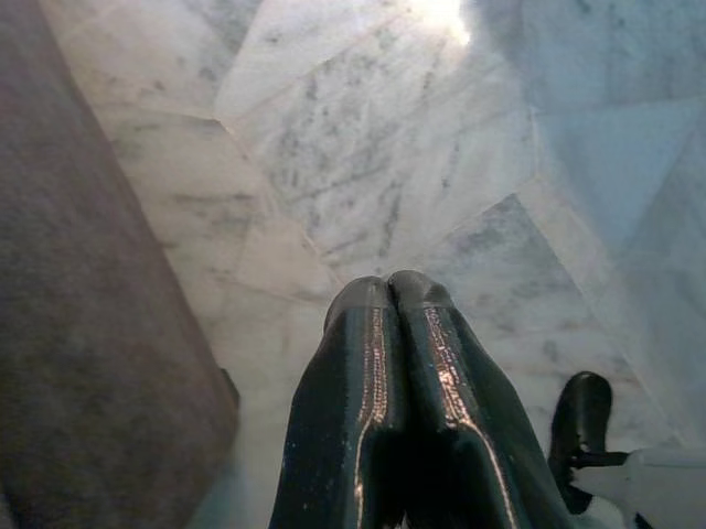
[INFO] farther from camera (the spot at column 118, row 466 vs the spot at column 338, row 257): The spot at column 338, row 257
[INFO] depth to the spot at column 275, row 135: 66.2 cm
[INFO] the spot at column 98, row 271 depth value: 31.4 cm
[INFO] camera-nearest of the spot at column 75, row 358 and the spot at column 51, row 484: The spot at column 51, row 484
[INFO] the spot at column 89, row 366 → the spot at column 338, row 257 length: 42.5 cm
[INFO] measured depth of the spot at column 89, row 366: 25.3 cm
[INFO] the spot at column 275, row 135 / the spot at column 118, row 466 distance: 52.4 cm
[INFO] straight-line distance the spot at column 75, row 358 to the spot at column 98, row 271: 8.6 cm
